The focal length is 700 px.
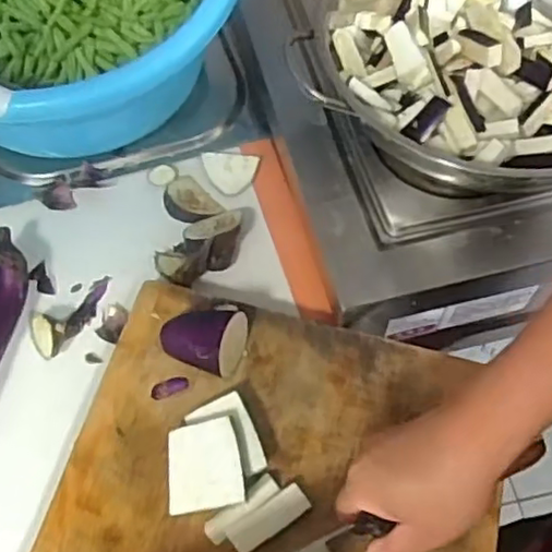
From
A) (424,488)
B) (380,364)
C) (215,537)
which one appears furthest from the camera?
(380,364)

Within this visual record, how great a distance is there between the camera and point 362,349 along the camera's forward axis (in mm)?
594

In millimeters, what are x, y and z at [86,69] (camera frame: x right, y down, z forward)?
(-192, -209, 691)

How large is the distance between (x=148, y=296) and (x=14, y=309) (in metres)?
0.116

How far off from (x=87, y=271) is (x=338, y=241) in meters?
0.244

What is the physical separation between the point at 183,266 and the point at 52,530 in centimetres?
23.8

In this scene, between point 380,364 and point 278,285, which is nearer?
point 380,364

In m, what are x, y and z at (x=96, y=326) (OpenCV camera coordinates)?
(-0.164, 0.046, 0.634)

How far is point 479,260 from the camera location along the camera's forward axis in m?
0.599

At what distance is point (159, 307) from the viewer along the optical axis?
0.611 meters

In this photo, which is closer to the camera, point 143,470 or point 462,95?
point 143,470

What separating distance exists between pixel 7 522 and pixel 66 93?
13.87 inches

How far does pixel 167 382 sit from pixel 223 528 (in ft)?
0.409

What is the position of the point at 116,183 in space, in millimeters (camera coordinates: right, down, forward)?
(-167, -96, 716)

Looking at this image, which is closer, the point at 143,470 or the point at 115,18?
the point at 143,470

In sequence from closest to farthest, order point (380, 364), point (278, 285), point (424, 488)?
point (424, 488)
point (380, 364)
point (278, 285)

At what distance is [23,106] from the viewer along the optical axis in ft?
1.804

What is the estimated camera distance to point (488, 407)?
0.398 metres

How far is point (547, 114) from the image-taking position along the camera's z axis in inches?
26.20

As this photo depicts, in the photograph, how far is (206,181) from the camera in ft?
2.354

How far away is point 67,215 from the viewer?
694mm

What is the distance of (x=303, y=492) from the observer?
532 millimetres

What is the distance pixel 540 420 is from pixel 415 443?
71mm
